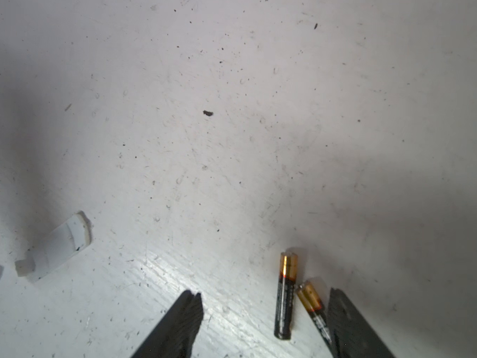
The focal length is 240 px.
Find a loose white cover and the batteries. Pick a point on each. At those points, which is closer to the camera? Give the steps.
Loose white cover: at (57, 248), depth ≈ 18.1 cm
Batteries: at (284, 299), depth ≈ 13.5 cm
Comparison: 13.5 < 18.1
Answer: batteries
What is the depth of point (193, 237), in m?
0.160
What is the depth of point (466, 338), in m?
0.122
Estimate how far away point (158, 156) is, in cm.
17.4
